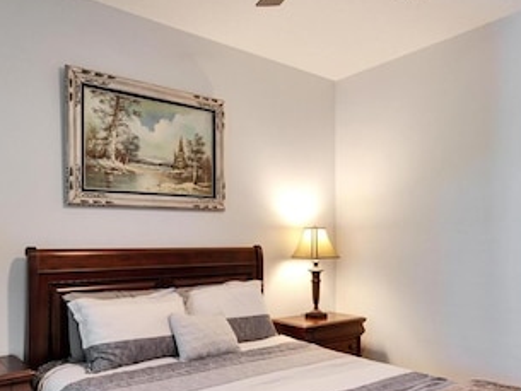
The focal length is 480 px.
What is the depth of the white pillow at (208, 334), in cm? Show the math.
Edges: (173, 338), (237, 338)
Physical span ~ 35.4 cm
Apparent span = 237 - 173 = 64 px
Distance = focal length * physical span / apparent span = 480 * 35.4 / 64 = 265.5 cm
